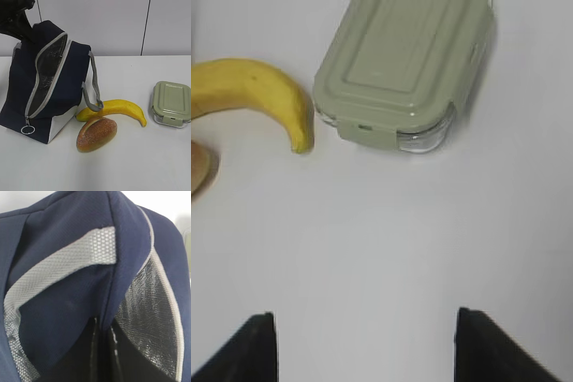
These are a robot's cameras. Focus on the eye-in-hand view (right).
### Operator question: is the banana seen at (x=229, y=87) on the right of the gripper? Yes or no?
no

### Tell me the up/down offset of the banana seen at (x=229, y=87) relative to the end effector's line of sight in the wrist image. Reply in plain English.
The end-effector-frame vertical offset from the gripper line to the banana seen at (x=229, y=87) comes out to 0.3 inches up.

### How much more forward travel do the fingers need to be level with the banana seen at (x=229, y=87)? Reply in plain English.
The remaining forward travel before the fingers are even with the banana seen at (x=229, y=87) is 13.2 inches.

